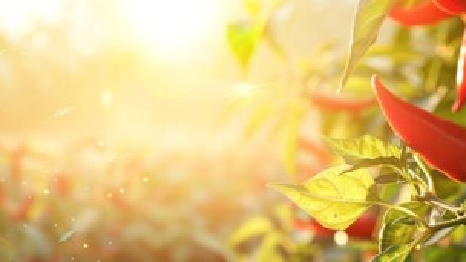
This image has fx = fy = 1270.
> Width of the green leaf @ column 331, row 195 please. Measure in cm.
Around 3.0 centimeters, I'd say.
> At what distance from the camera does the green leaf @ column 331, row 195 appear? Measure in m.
Close to 0.631 meters.
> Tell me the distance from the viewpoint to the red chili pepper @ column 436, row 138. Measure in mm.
Estimated at 590 millimeters.
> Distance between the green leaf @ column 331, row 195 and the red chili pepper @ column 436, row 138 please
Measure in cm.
It's about 6.8 centimeters.
